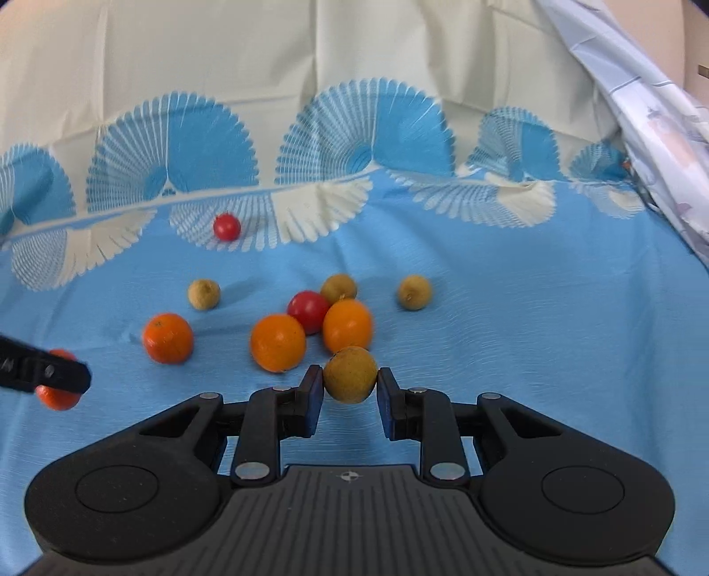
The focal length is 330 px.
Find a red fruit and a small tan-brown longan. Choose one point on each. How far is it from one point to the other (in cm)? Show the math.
Red fruit: pixel (308, 310), depth ≈ 22.0 cm
Small tan-brown longan: pixel (350, 375), depth ≈ 12.5 cm
Offset in the image plane ≈ 3.5 cm
Depth offset = 22.0 - 12.5 = 9.5 cm
Straight-line distance = √(offset in the image plane² + depth offset²) = √(3.5² + 9.5²) = 10.1 cm
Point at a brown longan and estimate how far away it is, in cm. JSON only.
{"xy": [339, 287], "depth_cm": 24.1}
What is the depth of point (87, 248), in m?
0.319
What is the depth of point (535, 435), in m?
0.071
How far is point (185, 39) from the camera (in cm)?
30.6
